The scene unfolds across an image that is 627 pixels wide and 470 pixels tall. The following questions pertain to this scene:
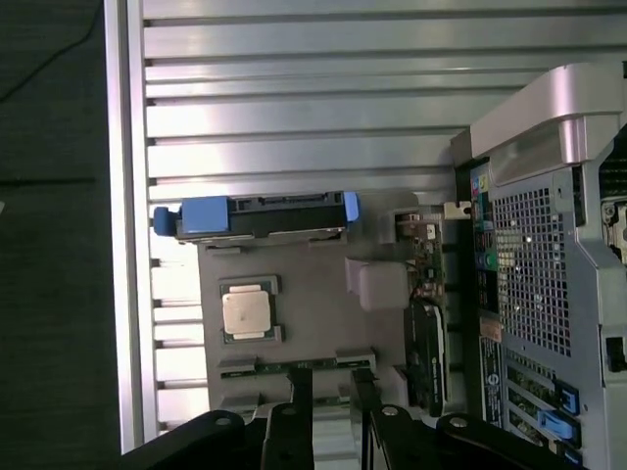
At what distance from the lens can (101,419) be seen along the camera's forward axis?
119.9 cm

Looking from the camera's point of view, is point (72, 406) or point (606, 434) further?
point (72, 406)

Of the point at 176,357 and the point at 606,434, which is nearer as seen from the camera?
the point at 606,434

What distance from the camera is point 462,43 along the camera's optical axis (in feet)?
1.278

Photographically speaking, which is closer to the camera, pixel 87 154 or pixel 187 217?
pixel 187 217

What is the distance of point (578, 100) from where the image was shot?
0.219m

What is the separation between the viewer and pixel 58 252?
1.219 metres

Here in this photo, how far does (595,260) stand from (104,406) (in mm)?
1376

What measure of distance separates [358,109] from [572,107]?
20.5 cm

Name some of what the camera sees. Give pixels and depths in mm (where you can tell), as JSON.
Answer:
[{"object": "grey holder tray", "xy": [313, 283], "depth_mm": 371}, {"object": "upright dark expansion card", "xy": [426, 343], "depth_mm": 304}, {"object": "square silvery processor chip", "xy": [247, 311], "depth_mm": 356}, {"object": "thin green stick", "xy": [293, 367]}]

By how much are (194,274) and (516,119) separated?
0.303 metres

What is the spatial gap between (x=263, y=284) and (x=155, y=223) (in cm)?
16.0

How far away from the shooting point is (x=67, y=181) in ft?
4.028

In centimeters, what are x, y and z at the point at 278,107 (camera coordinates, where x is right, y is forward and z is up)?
(-3.4, 38.5, 13.2)

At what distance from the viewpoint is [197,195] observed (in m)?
0.380

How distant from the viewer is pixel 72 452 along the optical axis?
1201 millimetres

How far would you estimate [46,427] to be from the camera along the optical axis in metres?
1.206

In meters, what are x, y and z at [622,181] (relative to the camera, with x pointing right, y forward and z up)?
(0.302, 0.371, 0.057)
